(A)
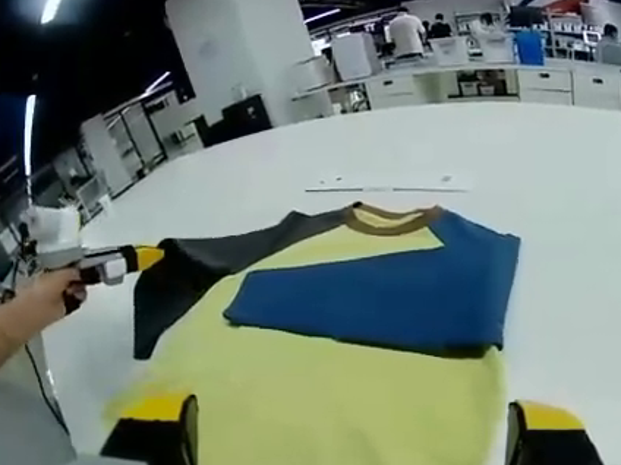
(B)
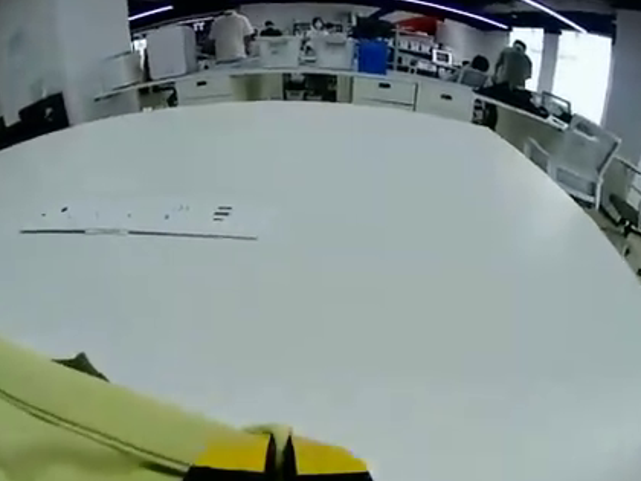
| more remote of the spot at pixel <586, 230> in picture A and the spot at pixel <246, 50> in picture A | spot at pixel <246, 50> in picture A |
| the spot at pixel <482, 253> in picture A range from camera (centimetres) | 28 |
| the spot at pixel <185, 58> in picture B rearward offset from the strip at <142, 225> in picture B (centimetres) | 158 |
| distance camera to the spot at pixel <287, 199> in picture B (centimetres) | 30 |
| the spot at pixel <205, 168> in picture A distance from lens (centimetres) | 115 |
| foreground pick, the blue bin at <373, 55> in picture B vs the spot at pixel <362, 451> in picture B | spot at pixel <362, 451> in picture B |
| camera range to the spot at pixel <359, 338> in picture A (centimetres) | 25 |
